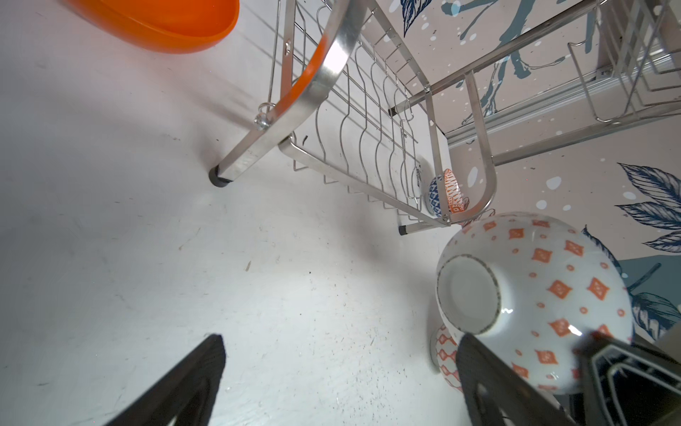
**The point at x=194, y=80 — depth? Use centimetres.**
Roughly 19.5 cm from the viewpoint.

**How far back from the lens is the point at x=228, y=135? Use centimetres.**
It's about 20.8 cm away.

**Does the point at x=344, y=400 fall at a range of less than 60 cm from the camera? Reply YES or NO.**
YES

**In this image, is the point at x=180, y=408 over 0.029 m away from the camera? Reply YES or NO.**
YES

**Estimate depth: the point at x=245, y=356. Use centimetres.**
Maybe 18.2 cm.

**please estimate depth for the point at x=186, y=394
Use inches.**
2.8 in, roughly.

